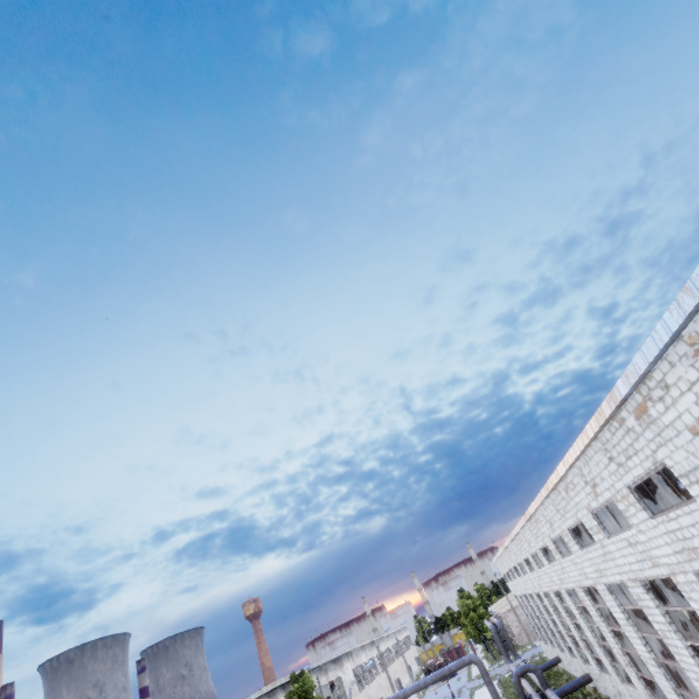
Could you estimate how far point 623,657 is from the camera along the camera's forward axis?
21.6 metres

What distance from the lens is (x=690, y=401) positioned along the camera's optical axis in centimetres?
873

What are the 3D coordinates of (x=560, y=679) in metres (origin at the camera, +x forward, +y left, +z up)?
(38.35, -18.77, -29.23)

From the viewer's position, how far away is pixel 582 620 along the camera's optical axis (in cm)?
2615

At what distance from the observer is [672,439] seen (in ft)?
32.3

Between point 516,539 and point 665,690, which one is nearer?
point 665,690

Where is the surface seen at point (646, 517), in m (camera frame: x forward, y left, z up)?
(12.72, -8.84, -5.00)

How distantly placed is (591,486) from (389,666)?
78564mm

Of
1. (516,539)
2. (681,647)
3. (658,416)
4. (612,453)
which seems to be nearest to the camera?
(658,416)

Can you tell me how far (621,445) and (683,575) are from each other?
4.15 metres

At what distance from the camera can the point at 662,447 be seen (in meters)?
10.4

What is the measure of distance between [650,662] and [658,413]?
606 inches

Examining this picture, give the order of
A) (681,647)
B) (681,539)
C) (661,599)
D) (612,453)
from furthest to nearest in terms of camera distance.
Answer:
(661,599) > (681,647) > (612,453) > (681,539)

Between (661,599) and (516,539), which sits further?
(516,539)

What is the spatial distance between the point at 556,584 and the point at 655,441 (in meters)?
23.1

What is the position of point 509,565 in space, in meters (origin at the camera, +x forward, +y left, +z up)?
(45.06, -16.75, -22.47)

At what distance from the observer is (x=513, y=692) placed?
41.5 m

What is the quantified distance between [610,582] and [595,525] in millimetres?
3489

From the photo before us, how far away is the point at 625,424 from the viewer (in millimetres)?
11453

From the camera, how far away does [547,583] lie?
30729mm

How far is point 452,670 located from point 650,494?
30.3 metres

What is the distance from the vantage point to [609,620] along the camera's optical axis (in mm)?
22583

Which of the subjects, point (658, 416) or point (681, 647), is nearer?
point (658, 416)
